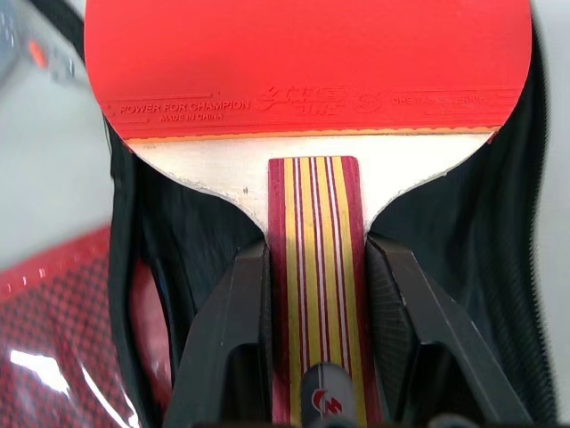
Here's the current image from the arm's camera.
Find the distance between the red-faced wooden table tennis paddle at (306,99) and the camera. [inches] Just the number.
4.1
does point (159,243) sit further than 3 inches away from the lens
Yes.
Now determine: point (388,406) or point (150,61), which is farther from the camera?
point (150,61)
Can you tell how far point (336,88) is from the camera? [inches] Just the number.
4.1
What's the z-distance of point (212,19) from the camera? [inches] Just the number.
4.1
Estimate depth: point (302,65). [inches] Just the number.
4.1
